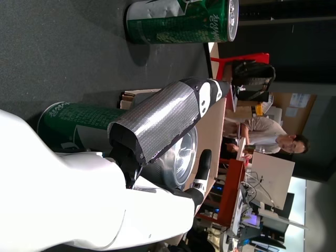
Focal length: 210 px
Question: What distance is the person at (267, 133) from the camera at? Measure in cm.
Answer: 209.7

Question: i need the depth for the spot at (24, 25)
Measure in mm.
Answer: 155

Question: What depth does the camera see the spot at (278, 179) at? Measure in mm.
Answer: 1630

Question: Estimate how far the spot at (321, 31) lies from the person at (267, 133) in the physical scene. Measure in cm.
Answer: 153.6

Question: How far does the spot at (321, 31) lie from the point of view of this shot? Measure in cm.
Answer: 248.1

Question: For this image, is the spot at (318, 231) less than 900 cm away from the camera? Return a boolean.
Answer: True

